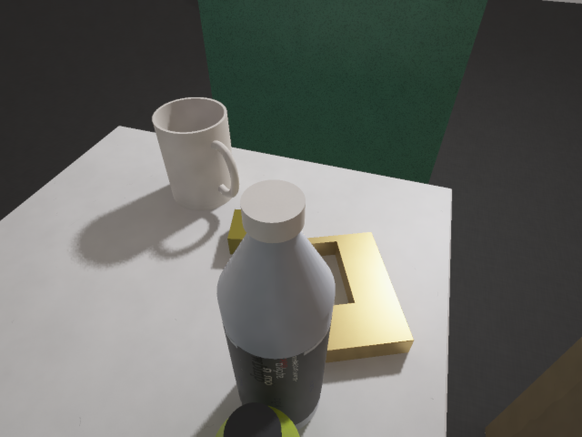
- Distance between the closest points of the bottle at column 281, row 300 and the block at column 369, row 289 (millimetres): 9 mm
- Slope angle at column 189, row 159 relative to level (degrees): 90 deg
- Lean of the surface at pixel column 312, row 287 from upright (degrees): 26 deg
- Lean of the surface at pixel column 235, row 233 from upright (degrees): 90 deg
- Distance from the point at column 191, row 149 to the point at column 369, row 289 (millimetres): 243 mm
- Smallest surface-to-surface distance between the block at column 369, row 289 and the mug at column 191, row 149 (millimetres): 94 mm
